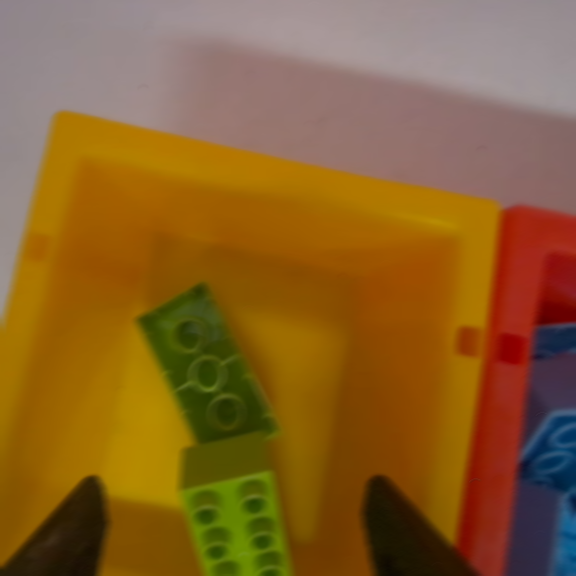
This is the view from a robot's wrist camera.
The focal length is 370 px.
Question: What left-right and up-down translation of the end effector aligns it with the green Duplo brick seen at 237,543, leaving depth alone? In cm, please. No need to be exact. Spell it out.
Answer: right: zero centimetres, then down: four centimetres

